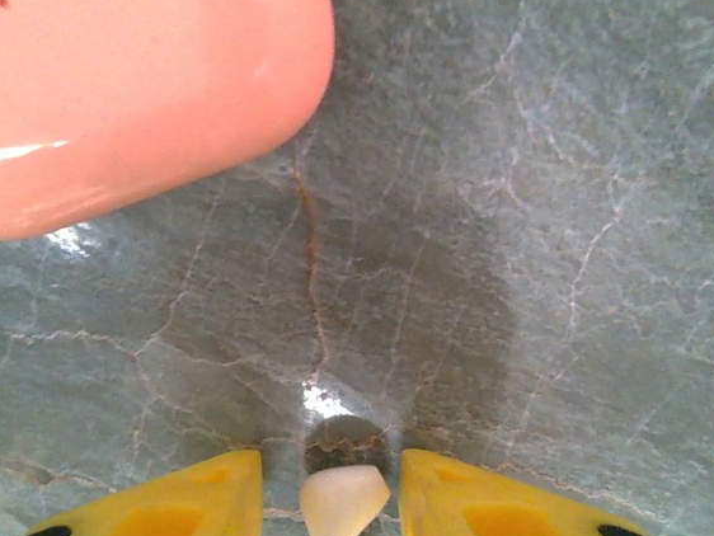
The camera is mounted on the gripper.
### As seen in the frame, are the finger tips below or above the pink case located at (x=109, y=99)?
Below

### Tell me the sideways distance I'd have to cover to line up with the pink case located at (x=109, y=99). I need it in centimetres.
Left: 2.4 centimetres

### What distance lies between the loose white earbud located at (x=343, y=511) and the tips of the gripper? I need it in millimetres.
7 millimetres

